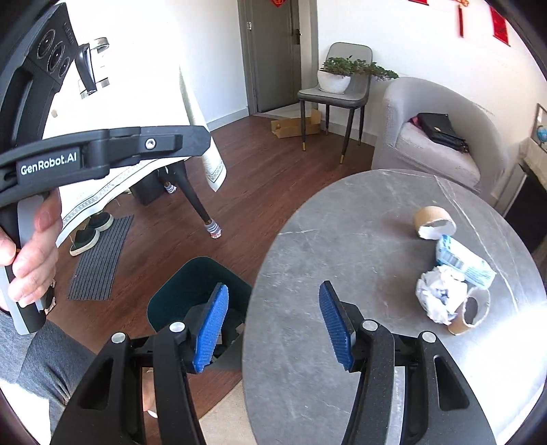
Work out how far the dark bin located at (x=191, y=284) is from the spot at pixel (x=354, y=241).
0.455 m

Estimate the real-world distance between the paper ball located at (x=439, y=296) and the spot at pixel (x=251, y=191).
1.066 m

Guess how far the paper ball located at (x=439, y=296) is from the lens.
0.121 m

which one closer to camera, the dark bin located at (x=191, y=284) or the spot at pixel (x=251, y=191)?
the dark bin located at (x=191, y=284)

